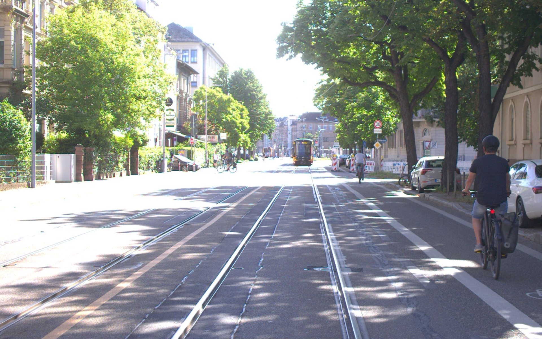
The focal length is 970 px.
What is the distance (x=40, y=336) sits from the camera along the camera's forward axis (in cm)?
815

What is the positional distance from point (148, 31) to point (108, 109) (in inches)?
277

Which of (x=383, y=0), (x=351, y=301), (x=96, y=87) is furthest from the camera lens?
(x=96, y=87)

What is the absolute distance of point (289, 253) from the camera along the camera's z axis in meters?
14.9

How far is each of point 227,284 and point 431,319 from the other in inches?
127

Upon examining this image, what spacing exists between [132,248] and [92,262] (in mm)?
1926

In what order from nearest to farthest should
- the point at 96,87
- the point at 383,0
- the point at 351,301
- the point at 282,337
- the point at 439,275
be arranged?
1. the point at 282,337
2. the point at 351,301
3. the point at 439,275
4. the point at 383,0
5. the point at 96,87

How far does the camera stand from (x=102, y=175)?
4850 centimetres

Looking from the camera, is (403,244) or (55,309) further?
(403,244)

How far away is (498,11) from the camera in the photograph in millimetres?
25835

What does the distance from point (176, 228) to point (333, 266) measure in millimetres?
6697

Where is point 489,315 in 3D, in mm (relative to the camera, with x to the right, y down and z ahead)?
(2146, 1450, 9428)

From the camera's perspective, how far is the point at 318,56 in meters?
49.6

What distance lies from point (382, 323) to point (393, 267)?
4.60m

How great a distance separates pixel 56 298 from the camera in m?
10.4

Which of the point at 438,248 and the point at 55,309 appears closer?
the point at 55,309

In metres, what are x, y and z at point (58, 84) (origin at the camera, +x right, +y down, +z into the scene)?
(-10.60, -4.10, 48.65)

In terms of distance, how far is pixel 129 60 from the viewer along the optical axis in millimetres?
48688

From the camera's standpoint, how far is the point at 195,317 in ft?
30.4

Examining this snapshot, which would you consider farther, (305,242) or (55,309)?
(305,242)

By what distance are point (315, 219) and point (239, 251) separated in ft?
24.7

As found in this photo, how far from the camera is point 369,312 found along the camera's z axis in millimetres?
9565

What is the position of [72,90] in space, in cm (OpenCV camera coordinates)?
(-1006, -384, 4949)
